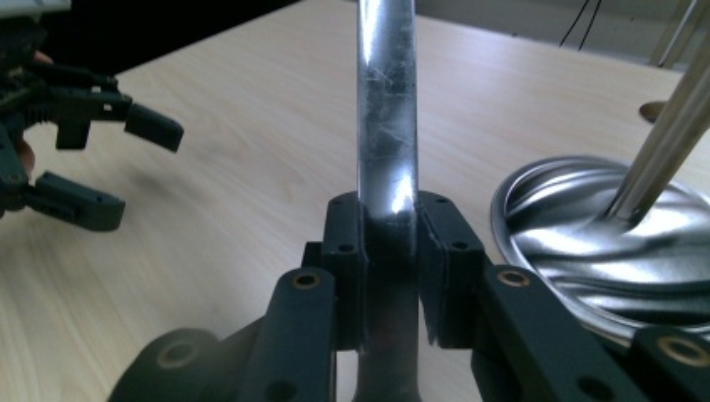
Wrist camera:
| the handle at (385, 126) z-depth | 8.5 centimeters |
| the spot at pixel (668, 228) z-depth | 22.1 centimeters |
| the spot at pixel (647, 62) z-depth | 112.6 centimeters |
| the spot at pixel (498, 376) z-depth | 6.4 centimeters |
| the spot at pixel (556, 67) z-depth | 38.5 centimeters |
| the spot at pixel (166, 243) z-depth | 25.8 centimeters |
